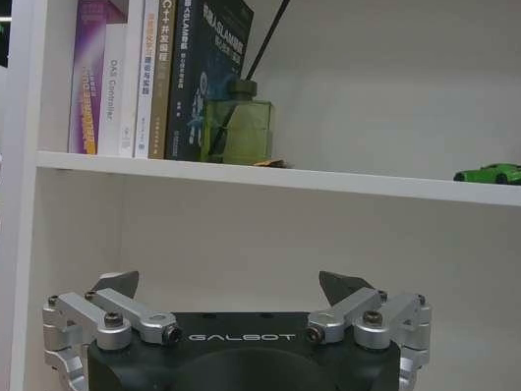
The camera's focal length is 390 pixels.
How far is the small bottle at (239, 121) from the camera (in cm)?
50.5
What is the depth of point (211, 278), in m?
0.634
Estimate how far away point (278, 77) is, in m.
0.608
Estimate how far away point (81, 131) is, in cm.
49.1
